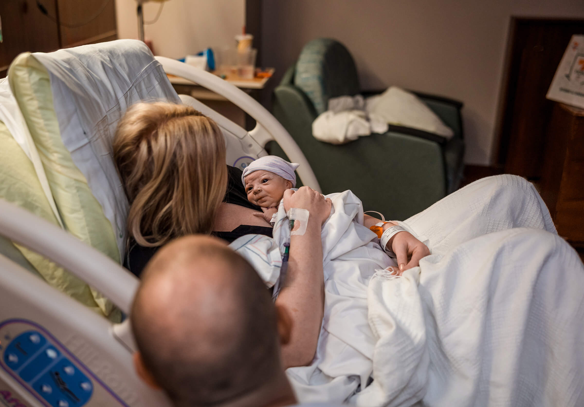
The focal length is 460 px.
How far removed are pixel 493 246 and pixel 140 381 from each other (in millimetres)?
719

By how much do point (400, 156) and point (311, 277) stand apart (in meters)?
1.72

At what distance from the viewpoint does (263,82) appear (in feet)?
9.05

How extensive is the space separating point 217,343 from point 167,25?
9.86 feet

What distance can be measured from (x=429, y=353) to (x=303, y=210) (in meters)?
0.41

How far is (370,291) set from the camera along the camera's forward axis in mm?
1000

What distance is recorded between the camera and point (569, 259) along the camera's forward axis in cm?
86

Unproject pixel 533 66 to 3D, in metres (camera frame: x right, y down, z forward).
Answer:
(1.85, -1.04, 3.54)

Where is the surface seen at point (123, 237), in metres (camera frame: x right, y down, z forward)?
(-0.37, 0.07, 1.02)

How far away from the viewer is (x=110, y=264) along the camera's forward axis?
77 cm

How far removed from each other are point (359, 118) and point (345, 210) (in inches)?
57.6

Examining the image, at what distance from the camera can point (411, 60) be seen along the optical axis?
376 cm

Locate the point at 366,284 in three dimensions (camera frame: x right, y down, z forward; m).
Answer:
(0.17, 0.19, 1.07)

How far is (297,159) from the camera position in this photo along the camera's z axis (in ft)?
5.62

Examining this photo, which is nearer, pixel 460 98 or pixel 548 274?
pixel 548 274

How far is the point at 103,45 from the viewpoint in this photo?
1.27 m

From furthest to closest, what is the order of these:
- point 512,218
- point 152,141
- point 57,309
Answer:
point 512,218 → point 152,141 → point 57,309

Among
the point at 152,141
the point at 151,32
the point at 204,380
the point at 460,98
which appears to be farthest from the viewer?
the point at 460,98

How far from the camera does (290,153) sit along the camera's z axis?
5.68ft

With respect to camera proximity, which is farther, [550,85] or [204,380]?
[550,85]

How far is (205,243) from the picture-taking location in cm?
56

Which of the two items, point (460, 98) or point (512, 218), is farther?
point (460, 98)

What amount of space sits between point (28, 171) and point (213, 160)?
39cm
